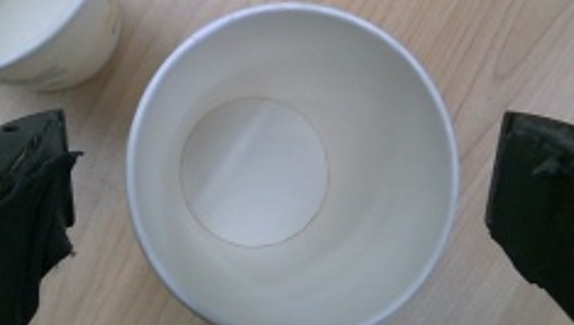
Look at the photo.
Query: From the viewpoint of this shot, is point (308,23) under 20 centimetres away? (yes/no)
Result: yes
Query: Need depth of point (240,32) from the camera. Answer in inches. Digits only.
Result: 4.9
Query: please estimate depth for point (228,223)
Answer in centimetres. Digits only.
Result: 18.9
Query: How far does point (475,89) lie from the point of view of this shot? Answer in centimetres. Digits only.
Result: 20.5
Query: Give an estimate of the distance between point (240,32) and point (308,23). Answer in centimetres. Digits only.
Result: 1.7
